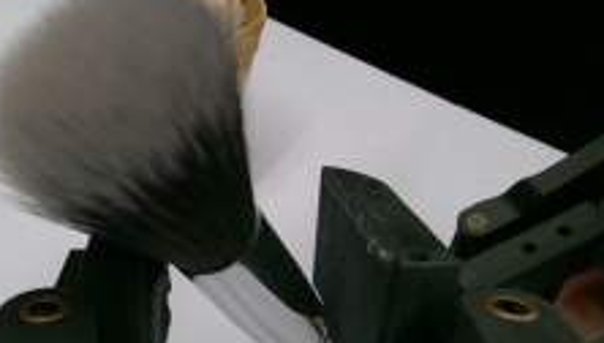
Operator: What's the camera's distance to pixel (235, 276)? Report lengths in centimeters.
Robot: I'd say 8.7 centimeters.
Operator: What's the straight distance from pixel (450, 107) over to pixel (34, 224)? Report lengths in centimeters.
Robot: I get 31.9 centimeters.
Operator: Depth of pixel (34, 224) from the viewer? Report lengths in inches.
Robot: The camera is 9.8 inches from pixel (34, 224).
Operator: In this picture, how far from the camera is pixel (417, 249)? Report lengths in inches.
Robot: Somewhere near 3.2 inches.
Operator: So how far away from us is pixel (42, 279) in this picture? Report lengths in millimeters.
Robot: 227 millimeters or so.
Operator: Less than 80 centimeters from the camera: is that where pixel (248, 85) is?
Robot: yep
